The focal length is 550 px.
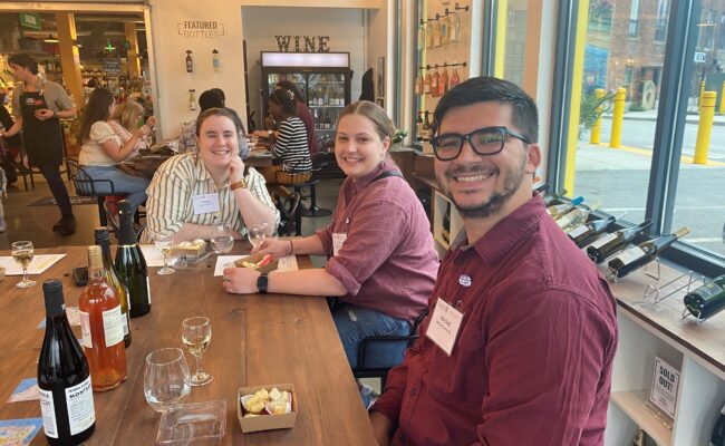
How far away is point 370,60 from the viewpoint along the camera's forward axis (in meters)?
9.06

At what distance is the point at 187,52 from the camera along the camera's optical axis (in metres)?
7.80

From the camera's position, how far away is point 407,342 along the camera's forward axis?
211cm

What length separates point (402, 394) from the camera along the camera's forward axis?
151 cm

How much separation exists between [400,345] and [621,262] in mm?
913

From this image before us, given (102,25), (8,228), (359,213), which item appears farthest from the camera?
(102,25)

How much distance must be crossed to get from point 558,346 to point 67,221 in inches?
243

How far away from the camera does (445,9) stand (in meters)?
5.15

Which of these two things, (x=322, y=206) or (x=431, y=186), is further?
(x=322, y=206)

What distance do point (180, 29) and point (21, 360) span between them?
724 centimetres

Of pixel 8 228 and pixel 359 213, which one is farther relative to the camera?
pixel 8 228

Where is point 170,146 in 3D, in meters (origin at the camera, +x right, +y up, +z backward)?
(-2.00, 0.79, -5.66)

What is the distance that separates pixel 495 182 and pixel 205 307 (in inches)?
42.0

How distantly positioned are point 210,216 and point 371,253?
1.14 m

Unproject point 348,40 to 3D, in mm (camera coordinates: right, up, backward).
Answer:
(-236, 3088, -9242)

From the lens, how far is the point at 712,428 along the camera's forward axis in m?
1.74

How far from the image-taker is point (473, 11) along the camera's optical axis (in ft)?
14.7

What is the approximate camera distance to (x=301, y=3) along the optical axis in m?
8.05

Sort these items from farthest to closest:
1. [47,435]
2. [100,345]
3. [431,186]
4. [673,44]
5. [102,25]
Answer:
[102,25] → [431,186] → [673,44] → [100,345] → [47,435]

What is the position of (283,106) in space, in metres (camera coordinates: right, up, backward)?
(-0.87, 1.30, -6.07)

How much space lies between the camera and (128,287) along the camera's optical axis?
171 centimetres

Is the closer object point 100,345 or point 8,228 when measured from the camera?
point 100,345

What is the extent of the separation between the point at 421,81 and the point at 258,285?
15.2ft
